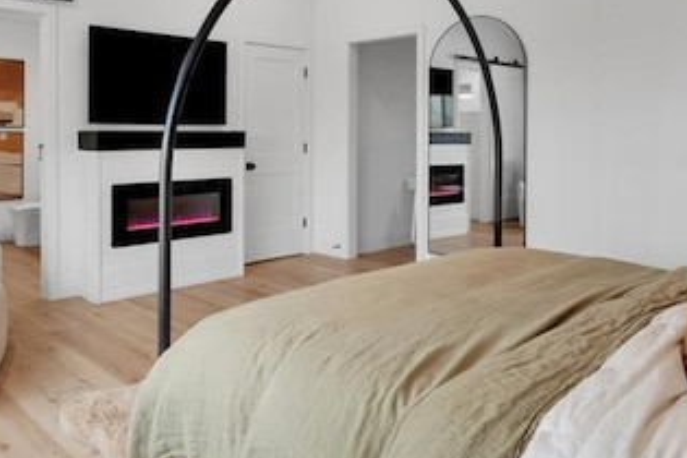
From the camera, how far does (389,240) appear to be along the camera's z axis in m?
6.62

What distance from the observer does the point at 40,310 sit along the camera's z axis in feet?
14.3

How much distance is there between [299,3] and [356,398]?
16.4 feet

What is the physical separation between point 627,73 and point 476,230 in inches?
60.7

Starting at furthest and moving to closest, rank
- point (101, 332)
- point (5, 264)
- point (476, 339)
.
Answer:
point (5, 264) → point (101, 332) → point (476, 339)

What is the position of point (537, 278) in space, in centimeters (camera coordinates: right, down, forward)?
(65, 15, 237)

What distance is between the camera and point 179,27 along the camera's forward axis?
16.5 ft

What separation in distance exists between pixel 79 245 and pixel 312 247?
229cm

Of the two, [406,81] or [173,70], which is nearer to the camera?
[173,70]

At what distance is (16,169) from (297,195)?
3.03 m

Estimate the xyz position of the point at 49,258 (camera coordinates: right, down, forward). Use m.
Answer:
(-2.05, 0.20, 4.58)

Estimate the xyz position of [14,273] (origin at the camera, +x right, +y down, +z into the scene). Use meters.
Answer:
(-2.69, 0.35, 5.36)

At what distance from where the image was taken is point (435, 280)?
7.63 ft

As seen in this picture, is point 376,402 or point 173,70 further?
point 173,70

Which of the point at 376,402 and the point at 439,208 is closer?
the point at 376,402

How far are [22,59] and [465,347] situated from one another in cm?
644

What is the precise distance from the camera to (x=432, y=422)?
1.34m

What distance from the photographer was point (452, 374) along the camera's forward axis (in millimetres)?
1545

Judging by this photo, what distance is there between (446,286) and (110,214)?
3071 millimetres

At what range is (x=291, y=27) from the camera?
5.80 m

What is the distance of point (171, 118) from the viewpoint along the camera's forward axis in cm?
230

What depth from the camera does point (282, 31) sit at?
226 inches

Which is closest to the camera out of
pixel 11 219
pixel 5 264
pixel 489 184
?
pixel 489 184
